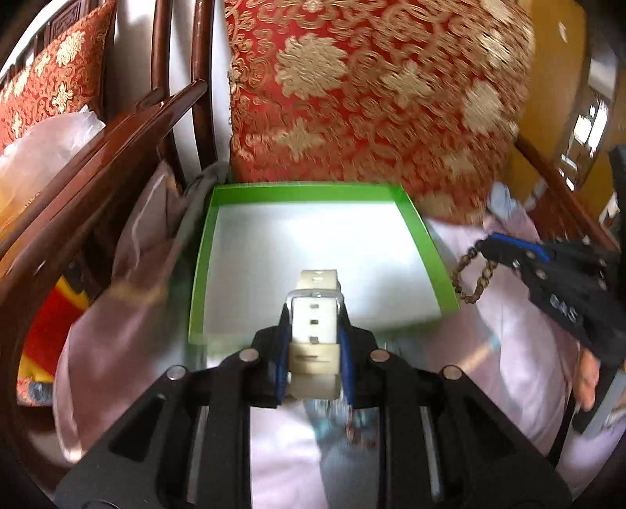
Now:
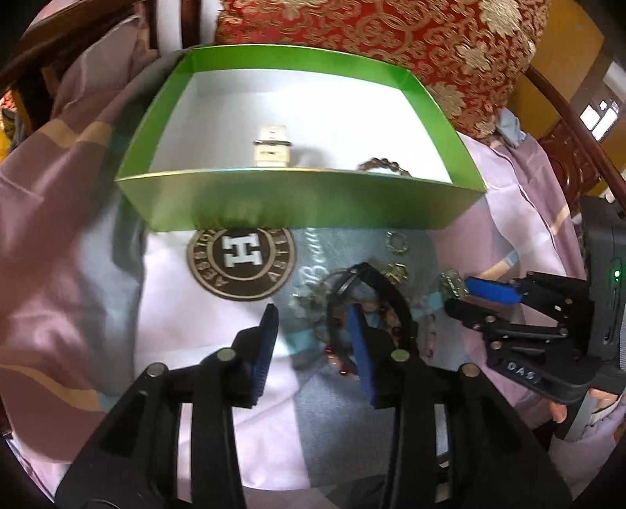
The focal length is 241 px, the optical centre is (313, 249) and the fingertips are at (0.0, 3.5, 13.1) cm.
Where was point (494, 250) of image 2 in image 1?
[477, 338]
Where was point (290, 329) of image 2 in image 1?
[315, 418]
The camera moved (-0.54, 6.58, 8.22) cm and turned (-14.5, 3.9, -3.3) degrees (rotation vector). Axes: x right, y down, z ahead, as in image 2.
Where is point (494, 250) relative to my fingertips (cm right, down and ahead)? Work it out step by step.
Match in image 1: (477, 338)
Lens distortion: noticeable, but triangulation still works here
Corrected for the turn = (477, 338) rotated by (14.5, -3.9, 3.3) degrees = (442, 279)
Disparity in x = 442 - 494 = -52 px
Pixels from centre = 442 - 313 = 129 px
Depth = (focal length * move right - pixels from centre * move ahead) / disparity = (241 * (-0.54) - 129 * 8.22) / (-52) = (-130.14 - 1060.38) / (-52) = -1190.52 / (-52) = 22.9 cm
Right of the camera ≈ 21.7 cm
Down from the camera ≈ 0.1 cm
From the fingertips = (right, down, depth) - fingertips = (21.7, 0.1, 22.9) - (0.0, 3.5, 13.1) = (21.7, -3.4, 9.8) cm
Between the fingers? no
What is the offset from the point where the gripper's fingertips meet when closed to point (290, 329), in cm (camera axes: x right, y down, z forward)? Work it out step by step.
Match in image 1: (315, 418)
Lens distortion: too large to triangulate
Depth by eye ≈ 16.0 cm
Right of the camera ≈ -1.6 cm
Down from the camera ≈ 5.5 cm
From the fingertips = (right, down, depth) - fingertips = (-1.6, 5.5, 16.0) - (0.0, 3.5, 13.1) = (-1.6, 2.0, 2.9) cm
Between the fingers? no
